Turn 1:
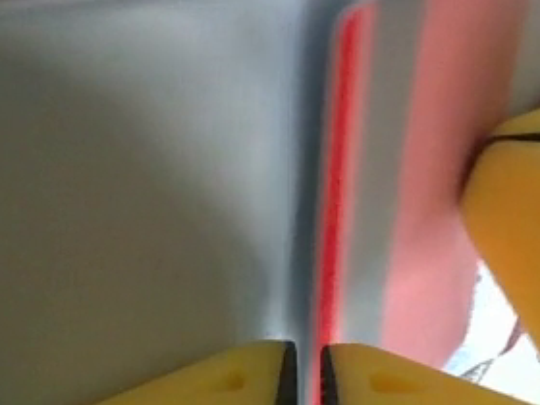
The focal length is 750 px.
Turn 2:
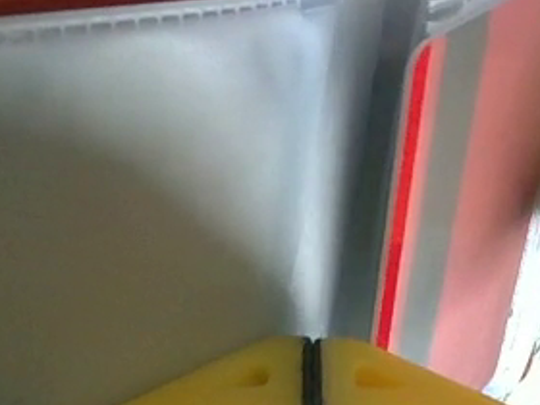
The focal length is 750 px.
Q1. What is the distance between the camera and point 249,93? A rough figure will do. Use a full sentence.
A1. From the lens, point 249,93 is about 7 cm away.

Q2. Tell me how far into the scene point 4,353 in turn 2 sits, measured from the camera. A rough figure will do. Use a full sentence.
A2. The camera is separated from point 4,353 in turn 2 by 6 cm.

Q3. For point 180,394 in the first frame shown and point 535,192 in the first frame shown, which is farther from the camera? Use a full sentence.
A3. When point 180,394 in the first frame shown and point 535,192 in the first frame shown are compared by camera distance, the farther is point 535,192 in the first frame shown.

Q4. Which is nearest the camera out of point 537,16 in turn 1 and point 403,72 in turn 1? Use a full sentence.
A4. Comparing point 537,16 in turn 1 and point 403,72 in turn 1, the smaller distance from the camera belongs to point 403,72 in turn 1.

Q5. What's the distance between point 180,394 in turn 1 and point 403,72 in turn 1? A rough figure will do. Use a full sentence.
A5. The 3D distance between point 180,394 in turn 1 and point 403,72 in turn 1 comes to 5 cm.

